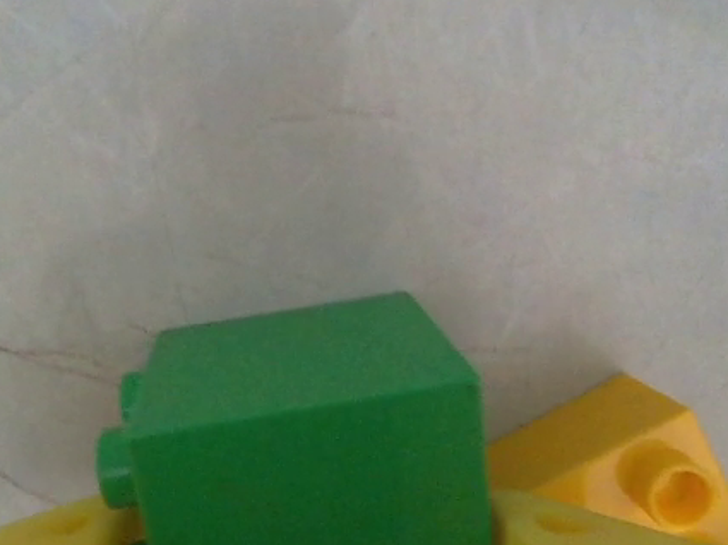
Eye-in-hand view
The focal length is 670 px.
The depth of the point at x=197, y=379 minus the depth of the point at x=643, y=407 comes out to -23 millimetres.
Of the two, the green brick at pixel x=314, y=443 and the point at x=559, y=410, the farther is the point at x=559, y=410.
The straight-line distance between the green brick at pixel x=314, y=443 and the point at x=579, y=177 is 58 millimetres.
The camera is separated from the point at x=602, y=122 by 101 millimetres.
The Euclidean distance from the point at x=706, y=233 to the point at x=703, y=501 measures 40 millimetres.
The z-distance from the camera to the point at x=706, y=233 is 109 millimetres.
